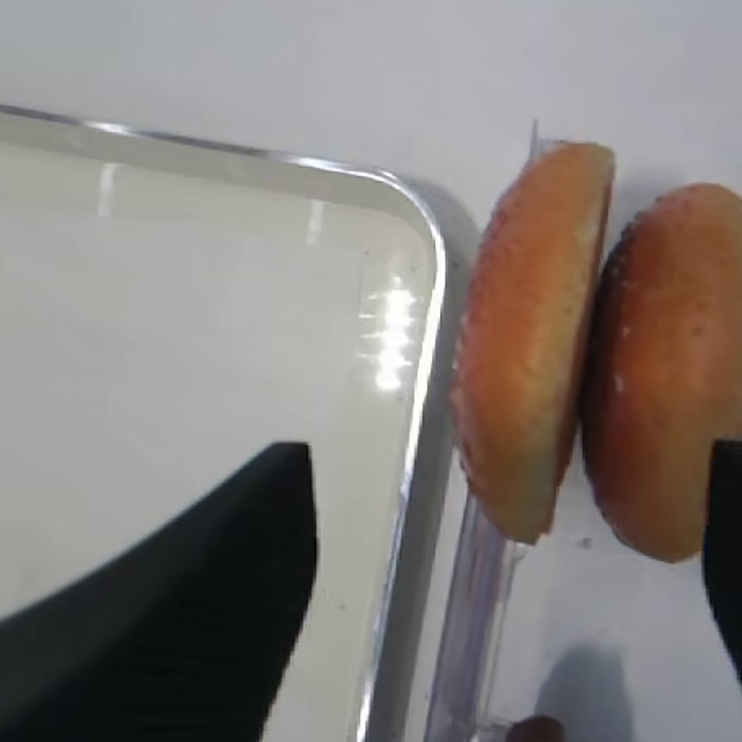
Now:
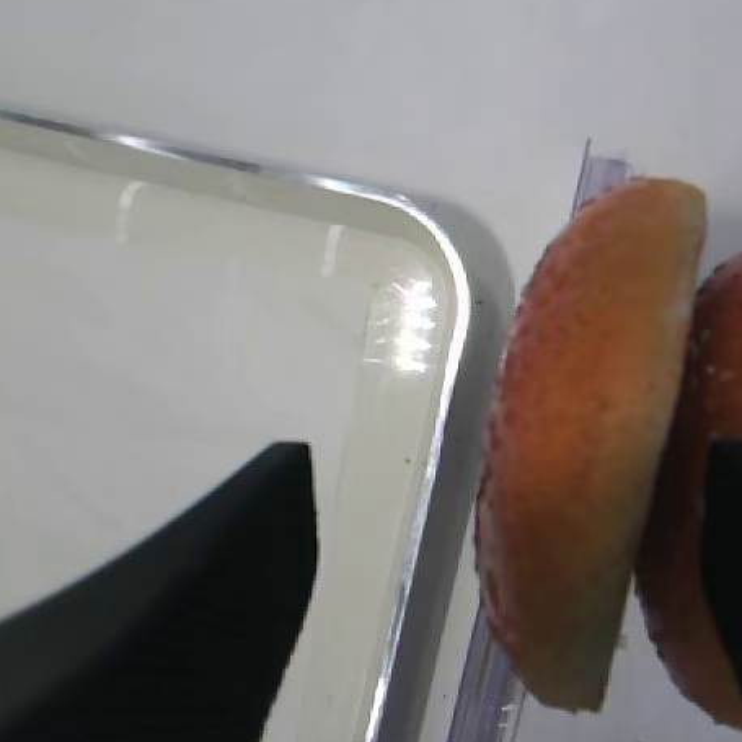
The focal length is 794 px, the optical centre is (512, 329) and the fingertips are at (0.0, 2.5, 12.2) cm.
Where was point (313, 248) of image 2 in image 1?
[302, 221]
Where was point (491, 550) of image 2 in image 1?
[465, 419]
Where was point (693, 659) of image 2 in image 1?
[626, 509]
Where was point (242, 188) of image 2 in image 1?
[239, 170]
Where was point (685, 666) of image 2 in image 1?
[621, 516]
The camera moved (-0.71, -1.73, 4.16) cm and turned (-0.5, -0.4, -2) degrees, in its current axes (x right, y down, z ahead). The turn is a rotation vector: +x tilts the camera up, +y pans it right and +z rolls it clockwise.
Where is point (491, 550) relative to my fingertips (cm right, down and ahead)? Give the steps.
Same point in image 1: (465, 419)
Lens distortion: small
Corrected for the turn = (465, 419) rotated by (0.5, 0.4, 2) degrees = (468, 410)
Shift in y = 410 − 550 = -140 px
Pixels from centre = 410 − 329 = 81 px
Depth = (focal length × move down − pixels from centre × move ahead) / shift = (794 × (-1.73) − 81 × 4.16) / (-140) = (-1373.62 − 336.96) / (-140) = -1710.58 / (-140) = 12.2 cm
Right of the camera = (x − centre x) × depth / focal length = (491 − 512) × 12.2 / 794 = -0.3 cm
Down from the camera = (y − centre y) × depth / focal length = (550 − 329) × 12.2 / 794 = 3.4 cm
From the fingertips = (right, down, depth) − fingertips = (-0.3, 3.4, 12.2) − (0.0, 2.5, 12.2) = (-0.3, 0.9, 0.0) cm
Is that point where the fingertips would close? yes
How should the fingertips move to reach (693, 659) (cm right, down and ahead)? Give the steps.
Same point in image 1: (626, 509)
Lens distortion: small
Corrected for the turn = (626, 509) rotated by (0.5, 0.4, 2) degrees = (625, 506)
Shift in y = 506 − 659 = -153 px
Pixels from centre = 506 − 329 = 177 px
Depth = (focal length × move down − pixels from centre × move ahead) / shift = (794 × (-1.73) − 177 × 4.16) / (-153) = (-1373.62 − 736.32) / (-153) = -2109.94 / (-153) = 13.8 cm
Right of the camera = (x − centre x) × depth / focal length = (693 − 512) × 13.8 / 794 = 3.1 cm
Down from the camera = (y − centre y) × depth / focal length = (659 − 329) × 13.8 / 794 = 5.7 cm
From the fingertips = (right, down, depth) − fingertips = (3.1, 5.7, 13.8) − (0.0, 2.5, 12.2) = (3.1, 3.2, 1.6) cm
Is that point where the fingertips would close? no
